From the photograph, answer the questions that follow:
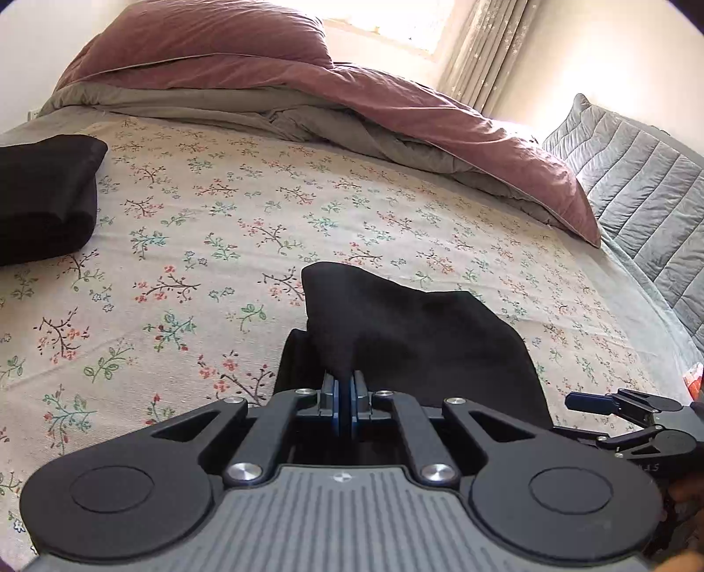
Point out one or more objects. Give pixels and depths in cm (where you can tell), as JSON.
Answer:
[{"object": "floral bed sheet", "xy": [220, 247], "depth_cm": 31.5}, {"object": "grey quilted cover", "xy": [638, 176]}]

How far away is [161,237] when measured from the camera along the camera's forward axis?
29.7 centimetres

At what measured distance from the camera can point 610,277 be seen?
74.8 centimetres

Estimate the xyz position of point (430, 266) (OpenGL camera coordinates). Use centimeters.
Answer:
(11.5, 4.3, -40.9)

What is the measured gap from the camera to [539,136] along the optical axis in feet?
5.261

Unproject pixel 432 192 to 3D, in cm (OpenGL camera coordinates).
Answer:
(19.3, 22.8, -64.7)

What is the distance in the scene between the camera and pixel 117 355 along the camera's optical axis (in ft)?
0.635

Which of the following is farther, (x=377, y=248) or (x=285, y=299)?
(x=377, y=248)

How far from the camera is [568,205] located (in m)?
0.833

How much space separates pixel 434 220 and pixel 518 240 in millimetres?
264

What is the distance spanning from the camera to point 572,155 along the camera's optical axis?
1.269 metres

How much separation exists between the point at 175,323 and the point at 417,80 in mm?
2623

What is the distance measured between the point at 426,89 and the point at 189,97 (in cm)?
59.8

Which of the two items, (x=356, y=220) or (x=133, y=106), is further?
(x=133, y=106)

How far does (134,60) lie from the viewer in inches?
19.54

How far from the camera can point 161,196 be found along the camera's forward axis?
13.68 inches

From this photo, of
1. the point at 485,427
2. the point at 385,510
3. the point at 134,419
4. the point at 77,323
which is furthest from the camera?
the point at 77,323

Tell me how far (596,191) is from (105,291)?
172.1cm
